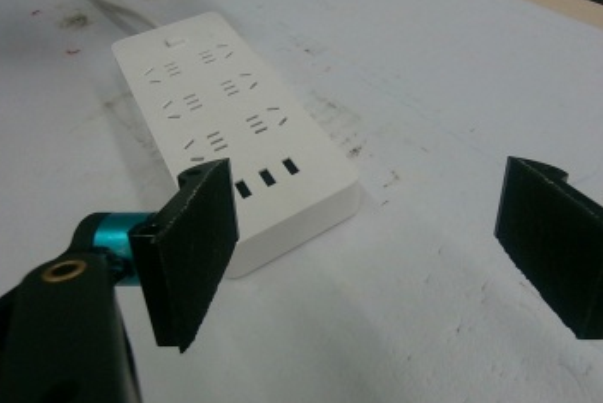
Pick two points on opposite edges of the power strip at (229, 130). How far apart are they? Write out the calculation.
Real size ≈ 8.3 cm
Opposite edges: (168, 165), (291, 97)
Size in pixels = √((291 - 168)² + (165 - 97)²) = 141 px
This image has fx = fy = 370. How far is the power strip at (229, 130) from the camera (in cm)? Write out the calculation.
Distance = focal length × real size / size in pixels = 370 × 8.3 / 141 = 21.8 cm
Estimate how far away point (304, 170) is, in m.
0.197
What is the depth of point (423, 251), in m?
0.201
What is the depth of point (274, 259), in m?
0.200
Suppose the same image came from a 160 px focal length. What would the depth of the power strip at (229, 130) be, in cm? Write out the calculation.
Distance = focal length × real size / size in pixels = 160 × 8.3 / 141 = 9.4 cm
